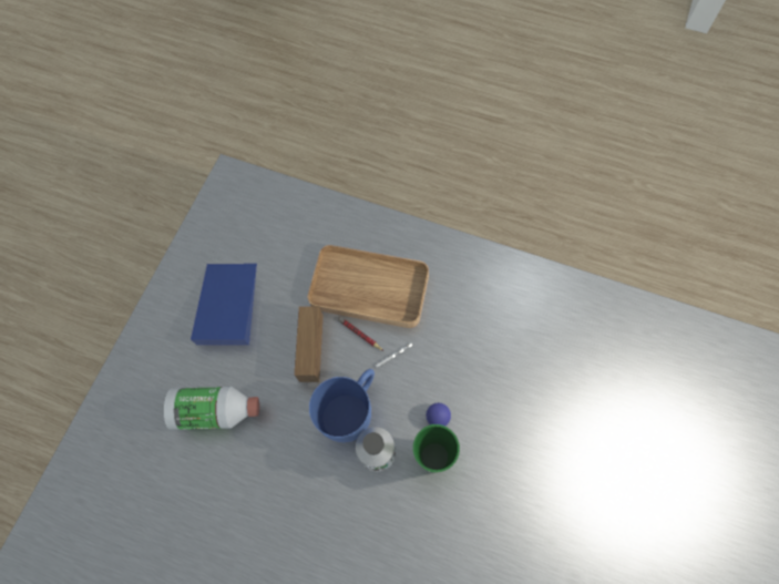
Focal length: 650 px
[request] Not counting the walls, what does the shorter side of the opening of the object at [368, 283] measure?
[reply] 4 inches.
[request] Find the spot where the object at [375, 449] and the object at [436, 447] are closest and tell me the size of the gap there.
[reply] 1 inch.
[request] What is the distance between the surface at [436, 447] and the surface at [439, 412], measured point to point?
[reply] 2 inches.
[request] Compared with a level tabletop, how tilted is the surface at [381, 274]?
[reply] 0 degrees.
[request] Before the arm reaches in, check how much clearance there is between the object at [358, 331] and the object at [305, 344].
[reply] 1 inch.
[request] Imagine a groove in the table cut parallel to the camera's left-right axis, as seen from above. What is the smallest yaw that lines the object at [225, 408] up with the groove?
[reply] 1 degree.
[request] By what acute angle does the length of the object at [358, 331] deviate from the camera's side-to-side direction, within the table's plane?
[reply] 37 degrees.
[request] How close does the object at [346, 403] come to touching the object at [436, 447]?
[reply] 3 inches.
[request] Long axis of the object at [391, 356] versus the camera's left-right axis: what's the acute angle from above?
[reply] 32 degrees.
